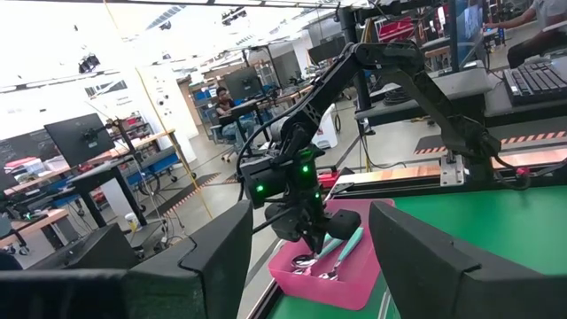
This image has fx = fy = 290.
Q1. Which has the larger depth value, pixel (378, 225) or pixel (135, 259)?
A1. Pixel (135, 259).

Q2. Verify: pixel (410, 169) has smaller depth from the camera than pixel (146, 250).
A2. Yep.

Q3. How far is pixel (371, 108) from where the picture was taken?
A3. 115.4 centimetres.

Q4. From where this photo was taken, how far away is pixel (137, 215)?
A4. 327.0 centimetres.

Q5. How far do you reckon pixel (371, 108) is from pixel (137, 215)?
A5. 305.5 centimetres.

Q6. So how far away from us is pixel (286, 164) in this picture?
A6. 48.3 centimetres.

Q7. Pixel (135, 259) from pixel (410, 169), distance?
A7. 245.2 centimetres.

